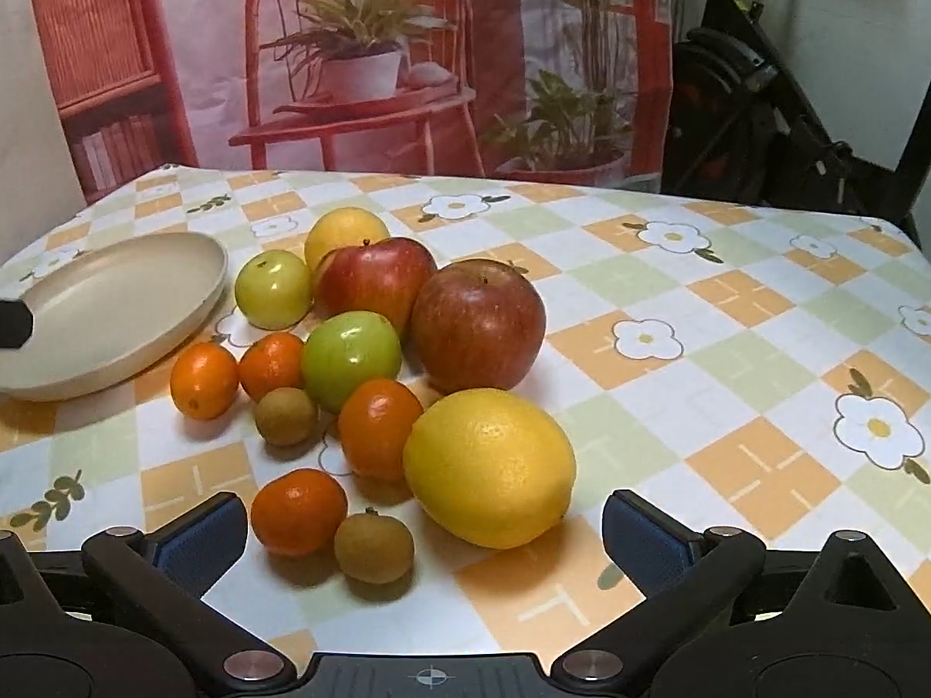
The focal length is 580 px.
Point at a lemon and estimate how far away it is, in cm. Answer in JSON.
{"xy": [490, 467], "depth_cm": 18.2}
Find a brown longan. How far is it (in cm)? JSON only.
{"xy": [374, 548], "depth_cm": 18.8}
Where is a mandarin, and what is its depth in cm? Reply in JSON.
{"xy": [299, 511], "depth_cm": 19.6}
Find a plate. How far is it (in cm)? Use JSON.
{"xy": [104, 316], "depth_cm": 37.2}
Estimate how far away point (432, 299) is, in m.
0.251
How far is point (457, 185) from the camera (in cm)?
51.2
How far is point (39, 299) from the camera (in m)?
0.383
